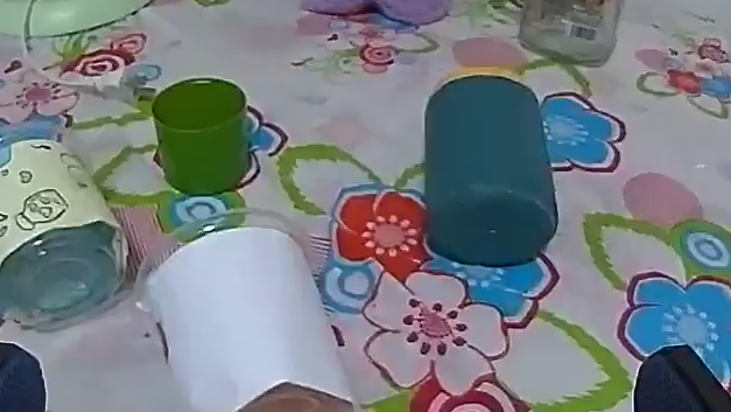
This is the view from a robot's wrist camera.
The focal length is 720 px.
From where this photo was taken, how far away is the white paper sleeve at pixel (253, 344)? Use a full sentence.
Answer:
The white paper sleeve at pixel (253, 344) appears at a camera distance of 232 millimetres.
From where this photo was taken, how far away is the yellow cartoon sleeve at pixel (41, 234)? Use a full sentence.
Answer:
The yellow cartoon sleeve at pixel (41, 234) appears at a camera distance of 279 millimetres.
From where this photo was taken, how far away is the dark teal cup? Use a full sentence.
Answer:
The dark teal cup appears at a camera distance of 334 millimetres.
